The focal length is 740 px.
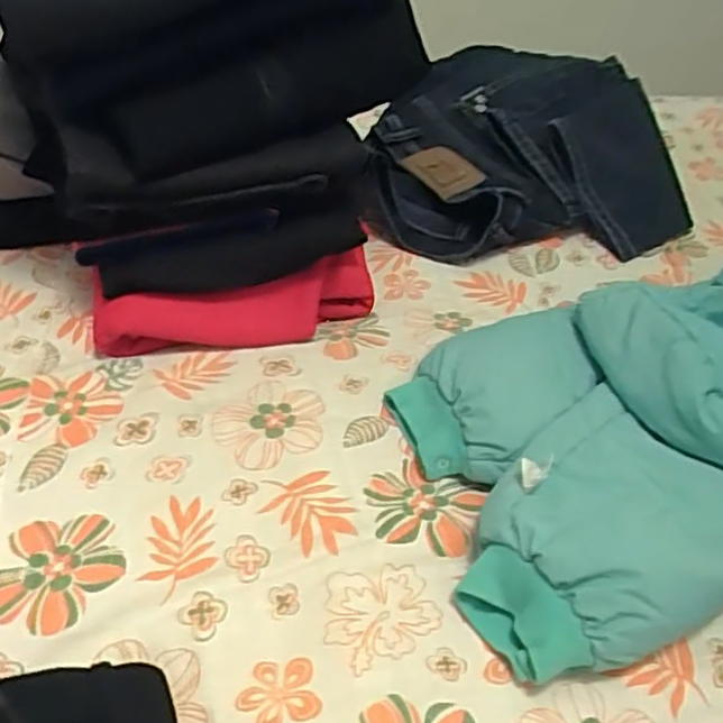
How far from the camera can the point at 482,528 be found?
1.640ft

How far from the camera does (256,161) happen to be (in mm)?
594

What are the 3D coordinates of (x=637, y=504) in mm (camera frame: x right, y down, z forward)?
(184, 96, 497)

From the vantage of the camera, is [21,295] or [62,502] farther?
[21,295]

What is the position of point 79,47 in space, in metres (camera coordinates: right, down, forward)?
(-0.213, -0.237, 0.562)

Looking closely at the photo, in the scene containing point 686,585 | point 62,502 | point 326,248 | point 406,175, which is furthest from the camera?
point 406,175

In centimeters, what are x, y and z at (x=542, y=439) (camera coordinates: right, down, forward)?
(13.2, 5.7, 54.1)

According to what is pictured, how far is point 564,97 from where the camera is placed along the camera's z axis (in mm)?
792

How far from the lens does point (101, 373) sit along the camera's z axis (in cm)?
61.7

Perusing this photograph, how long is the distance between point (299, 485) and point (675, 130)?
0.649 m

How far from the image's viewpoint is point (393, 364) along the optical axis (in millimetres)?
636

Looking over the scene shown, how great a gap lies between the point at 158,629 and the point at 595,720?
274 mm

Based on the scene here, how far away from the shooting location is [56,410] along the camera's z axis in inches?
22.90

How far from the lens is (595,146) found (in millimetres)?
738

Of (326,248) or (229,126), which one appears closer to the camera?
(229,126)

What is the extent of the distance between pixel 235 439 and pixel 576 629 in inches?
10.86

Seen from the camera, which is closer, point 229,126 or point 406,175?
point 229,126

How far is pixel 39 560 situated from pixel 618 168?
626mm

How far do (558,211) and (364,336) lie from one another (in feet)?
0.821

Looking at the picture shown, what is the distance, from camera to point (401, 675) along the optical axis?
1.488 ft

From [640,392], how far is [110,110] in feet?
1.517

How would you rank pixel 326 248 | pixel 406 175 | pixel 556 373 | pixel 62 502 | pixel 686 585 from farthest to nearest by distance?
pixel 406 175 → pixel 326 248 → pixel 556 373 → pixel 62 502 → pixel 686 585

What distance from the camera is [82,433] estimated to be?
0.569 m
